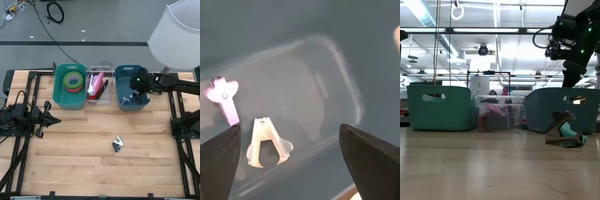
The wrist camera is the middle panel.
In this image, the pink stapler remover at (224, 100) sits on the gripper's left.
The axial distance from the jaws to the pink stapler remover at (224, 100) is 8 cm.
